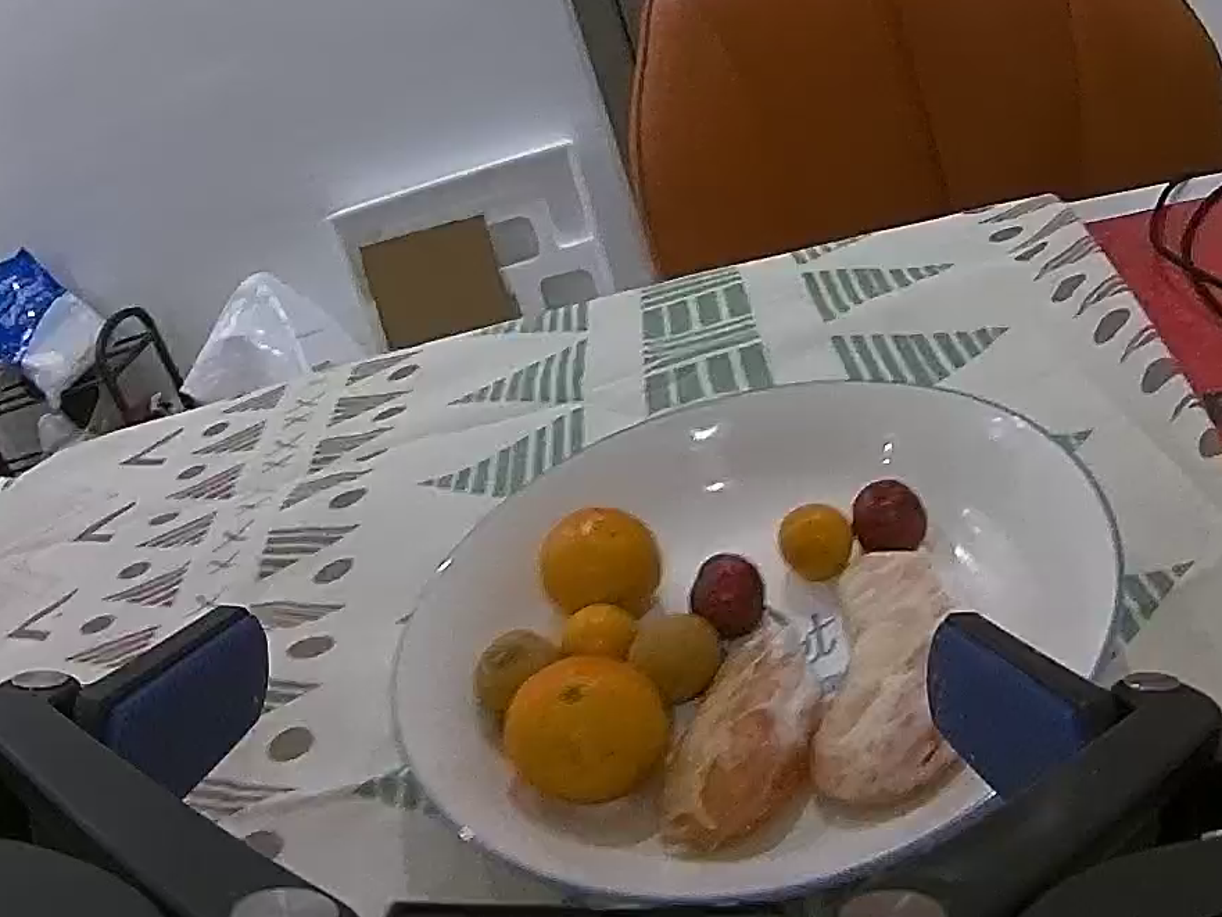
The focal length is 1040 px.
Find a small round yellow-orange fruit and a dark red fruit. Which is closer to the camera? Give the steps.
Small round yellow-orange fruit: pixel (588, 722), depth ~ 25.7 cm
Dark red fruit: pixel (889, 515), depth ~ 31.1 cm
Depths: 25.7 < 31.1
Closer to the camera: small round yellow-orange fruit
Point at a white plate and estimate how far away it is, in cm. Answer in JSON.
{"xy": [1020, 520], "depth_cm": 28.3}
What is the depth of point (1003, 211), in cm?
52.7
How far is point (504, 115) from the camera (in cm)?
175.7
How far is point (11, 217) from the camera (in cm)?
191.0
